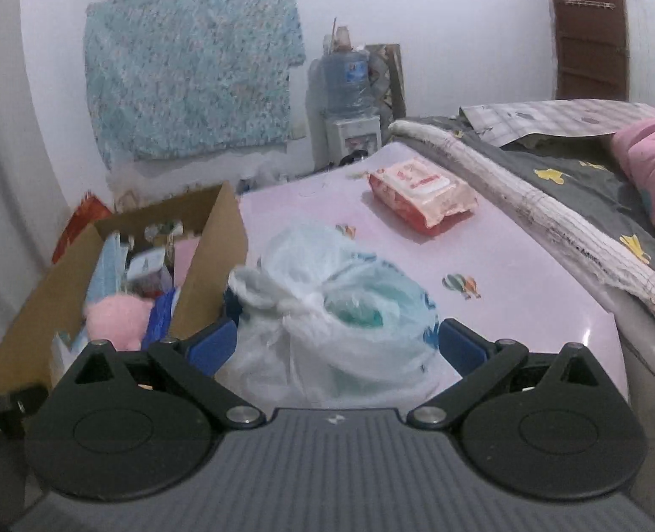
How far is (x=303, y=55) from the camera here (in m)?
1.583

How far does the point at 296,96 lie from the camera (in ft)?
5.688

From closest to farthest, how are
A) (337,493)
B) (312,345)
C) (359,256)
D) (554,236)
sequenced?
(337,493) → (312,345) → (359,256) → (554,236)

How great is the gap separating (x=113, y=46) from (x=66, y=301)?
5.995 feet

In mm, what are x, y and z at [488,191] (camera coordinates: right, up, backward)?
(276, 125, -485)

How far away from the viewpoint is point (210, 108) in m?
1.623

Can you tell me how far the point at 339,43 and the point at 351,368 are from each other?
5.865 ft

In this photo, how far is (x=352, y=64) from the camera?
1.475 metres

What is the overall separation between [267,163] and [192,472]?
6.674 feet

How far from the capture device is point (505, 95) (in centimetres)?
196.8

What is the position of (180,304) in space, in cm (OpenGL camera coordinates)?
(-12.1, -3.3, -24.1)

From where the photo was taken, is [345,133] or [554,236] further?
[345,133]

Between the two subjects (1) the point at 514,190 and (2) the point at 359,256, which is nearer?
(2) the point at 359,256

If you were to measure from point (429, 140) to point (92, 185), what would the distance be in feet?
5.832

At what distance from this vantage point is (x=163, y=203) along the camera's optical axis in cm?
47.1

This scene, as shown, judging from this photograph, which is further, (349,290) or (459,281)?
(459,281)

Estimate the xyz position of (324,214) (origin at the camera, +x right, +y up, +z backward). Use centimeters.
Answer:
(-0.5, 9.5, -57.3)

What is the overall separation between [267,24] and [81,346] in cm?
186.4

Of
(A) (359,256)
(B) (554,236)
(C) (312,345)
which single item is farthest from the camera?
(B) (554,236)

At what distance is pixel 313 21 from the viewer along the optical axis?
1.466 meters

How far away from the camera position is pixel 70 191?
1173 mm

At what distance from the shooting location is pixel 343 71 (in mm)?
1504

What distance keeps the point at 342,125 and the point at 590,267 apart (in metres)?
1.580
